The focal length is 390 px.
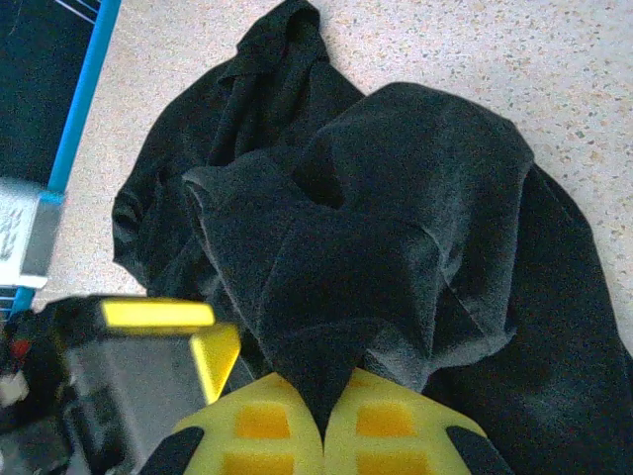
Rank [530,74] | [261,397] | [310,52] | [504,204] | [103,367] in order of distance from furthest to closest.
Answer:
[310,52], [530,74], [504,204], [103,367], [261,397]

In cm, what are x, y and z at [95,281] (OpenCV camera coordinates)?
(-27.4, 4.9, 47.3)

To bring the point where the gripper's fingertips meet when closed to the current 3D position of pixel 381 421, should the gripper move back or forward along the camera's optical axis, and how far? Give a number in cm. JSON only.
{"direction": "back", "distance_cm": 2.1}

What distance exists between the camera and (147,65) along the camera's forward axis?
495 millimetres

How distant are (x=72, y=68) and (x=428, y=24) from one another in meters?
0.587

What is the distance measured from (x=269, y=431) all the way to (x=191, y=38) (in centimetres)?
49.1

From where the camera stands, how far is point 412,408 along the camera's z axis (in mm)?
69

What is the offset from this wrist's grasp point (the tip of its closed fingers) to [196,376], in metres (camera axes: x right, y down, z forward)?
(-0.053, 0.023, 0.072)

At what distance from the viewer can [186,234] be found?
34.4cm

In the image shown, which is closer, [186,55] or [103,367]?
[103,367]

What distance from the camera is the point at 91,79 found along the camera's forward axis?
0.604 metres

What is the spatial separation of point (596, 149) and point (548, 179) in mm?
39

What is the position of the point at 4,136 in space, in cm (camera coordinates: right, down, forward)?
(-45.9, -15.4, 56.1)

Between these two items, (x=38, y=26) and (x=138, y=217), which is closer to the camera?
(x=138, y=217)

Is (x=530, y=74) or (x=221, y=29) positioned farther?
(x=221, y=29)

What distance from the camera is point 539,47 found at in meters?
0.242

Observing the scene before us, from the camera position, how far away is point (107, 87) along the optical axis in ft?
1.788

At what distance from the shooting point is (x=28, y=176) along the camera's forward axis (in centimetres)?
59.3

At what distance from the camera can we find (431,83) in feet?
0.912

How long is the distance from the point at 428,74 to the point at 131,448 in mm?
286

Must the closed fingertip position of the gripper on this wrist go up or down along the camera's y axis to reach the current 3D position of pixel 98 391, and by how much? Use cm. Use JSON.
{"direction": "down", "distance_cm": 2.4}

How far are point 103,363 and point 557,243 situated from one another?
0.215 meters

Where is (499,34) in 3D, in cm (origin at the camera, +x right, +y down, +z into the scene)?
(12.2, -13.9, 25.7)

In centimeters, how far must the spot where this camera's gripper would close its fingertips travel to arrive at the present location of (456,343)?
10.1

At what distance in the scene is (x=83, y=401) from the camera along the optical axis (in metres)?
0.148

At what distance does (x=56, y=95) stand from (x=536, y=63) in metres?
0.667

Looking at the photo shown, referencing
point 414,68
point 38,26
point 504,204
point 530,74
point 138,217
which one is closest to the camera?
point 504,204
